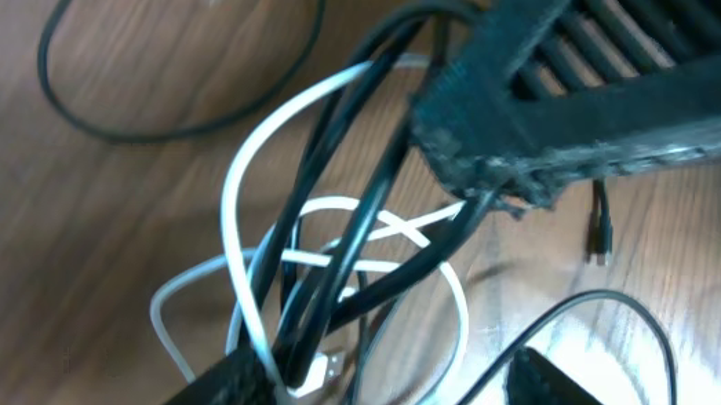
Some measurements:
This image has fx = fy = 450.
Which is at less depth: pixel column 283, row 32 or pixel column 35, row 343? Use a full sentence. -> Looking at pixel column 283, row 32 and pixel column 35, row 343, the camera sits closer to pixel column 35, row 343.
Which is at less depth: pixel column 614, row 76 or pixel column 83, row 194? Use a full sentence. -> Looking at pixel column 614, row 76 and pixel column 83, row 194, the camera sits closer to pixel column 614, row 76.
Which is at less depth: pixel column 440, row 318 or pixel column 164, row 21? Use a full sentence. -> Looking at pixel column 440, row 318 and pixel column 164, row 21, the camera sits closer to pixel column 440, row 318.
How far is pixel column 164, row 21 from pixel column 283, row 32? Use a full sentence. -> Measured point to point, pixel column 164, row 21 and pixel column 283, row 32 are 7.6cm apart.
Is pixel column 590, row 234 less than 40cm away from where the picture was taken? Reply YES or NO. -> YES
